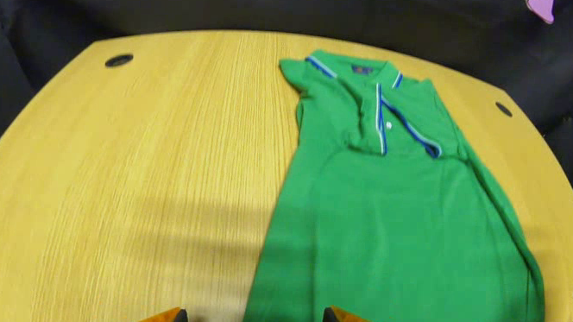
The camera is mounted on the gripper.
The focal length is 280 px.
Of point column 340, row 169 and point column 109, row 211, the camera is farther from point column 340, row 169.
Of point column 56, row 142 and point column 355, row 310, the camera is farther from point column 56, row 142.
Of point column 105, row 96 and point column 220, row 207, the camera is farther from point column 105, row 96.
